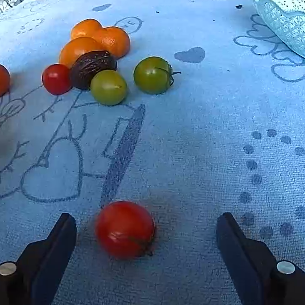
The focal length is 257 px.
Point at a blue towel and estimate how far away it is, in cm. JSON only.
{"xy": [231, 150], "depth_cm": 15.3}
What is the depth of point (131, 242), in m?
0.10
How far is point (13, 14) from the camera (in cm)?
47.3
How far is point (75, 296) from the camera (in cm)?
10.3
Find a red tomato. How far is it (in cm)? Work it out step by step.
Location: (126, 229)
Opposite edges: (112, 256), (136, 203)
Apparent span = √((136 - 112)² + (256 - 203)²) = 58 px
True span ≈ 2.6 cm
Depth = focal length × true span / apparent span = 257 × 2.6 / 58 = 11.5 cm
